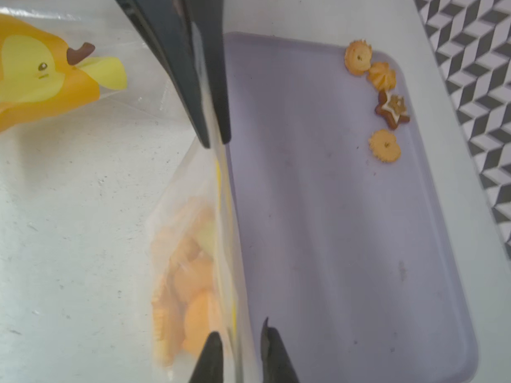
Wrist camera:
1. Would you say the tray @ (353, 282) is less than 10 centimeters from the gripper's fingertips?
No.
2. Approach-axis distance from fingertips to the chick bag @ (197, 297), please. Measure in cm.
11.2 centimeters.
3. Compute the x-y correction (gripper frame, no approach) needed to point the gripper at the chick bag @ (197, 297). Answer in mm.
Left by 18 millimeters, down by 101 millimeters.
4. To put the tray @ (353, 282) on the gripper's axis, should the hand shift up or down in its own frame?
Down.
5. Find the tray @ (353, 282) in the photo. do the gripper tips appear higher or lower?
Lower.
